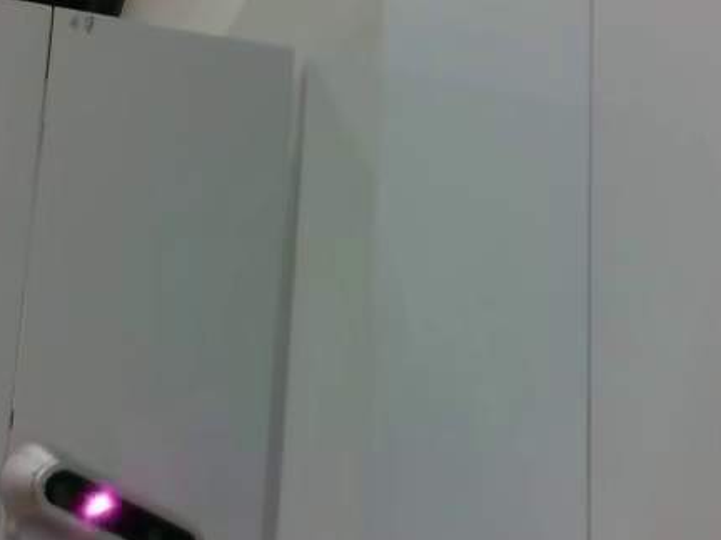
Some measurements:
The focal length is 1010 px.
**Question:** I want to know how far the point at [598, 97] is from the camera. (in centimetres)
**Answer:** about 73 cm

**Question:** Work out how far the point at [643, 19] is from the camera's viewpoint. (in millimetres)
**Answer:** about 693 mm

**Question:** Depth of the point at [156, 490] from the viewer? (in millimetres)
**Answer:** about 1360 mm

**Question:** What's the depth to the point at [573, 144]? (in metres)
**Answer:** about 0.76 m

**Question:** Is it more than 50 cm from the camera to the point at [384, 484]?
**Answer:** yes

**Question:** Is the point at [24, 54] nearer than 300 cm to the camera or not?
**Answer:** yes

